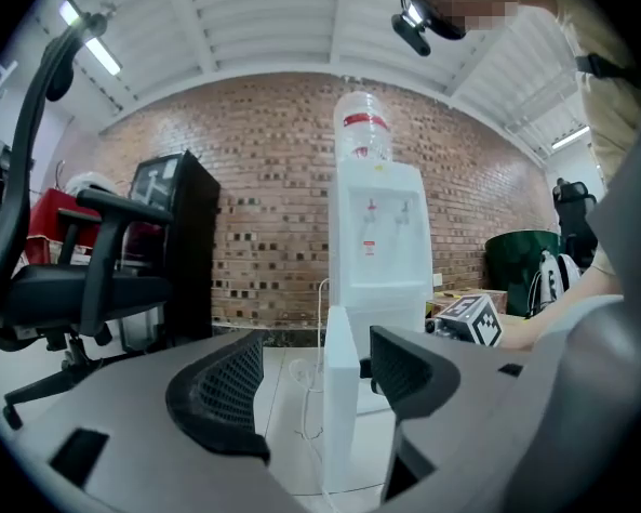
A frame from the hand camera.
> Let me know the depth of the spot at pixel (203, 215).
The spot at pixel (203, 215) sits about 80.4 cm away.
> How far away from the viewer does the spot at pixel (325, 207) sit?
Looks like 102.9 cm.
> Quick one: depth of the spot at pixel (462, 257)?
Estimated at 110.5 cm.
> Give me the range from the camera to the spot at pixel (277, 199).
About 100.5 cm from the camera.
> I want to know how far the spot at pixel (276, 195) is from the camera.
Close to 100.6 cm.
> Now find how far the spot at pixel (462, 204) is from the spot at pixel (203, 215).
Around 196.8 cm, point to point.
